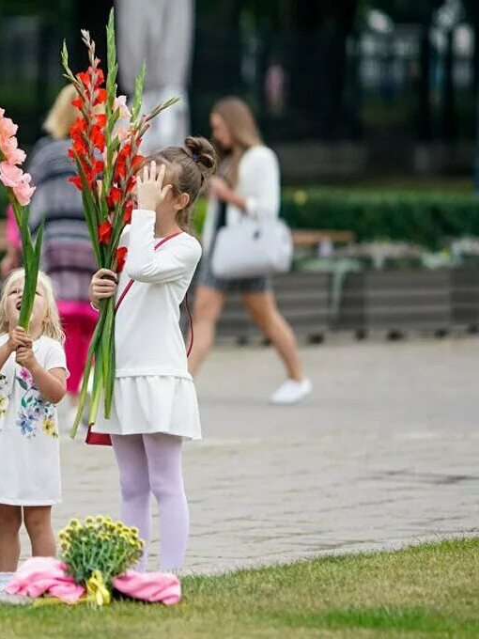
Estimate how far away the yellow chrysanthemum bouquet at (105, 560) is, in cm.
1200.8
